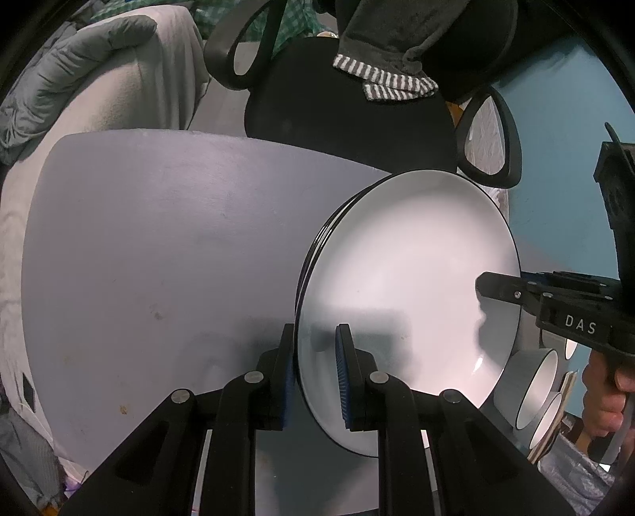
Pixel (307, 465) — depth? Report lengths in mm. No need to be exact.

172 millimeters

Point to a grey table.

(166, 254)

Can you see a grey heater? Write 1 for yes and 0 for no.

0

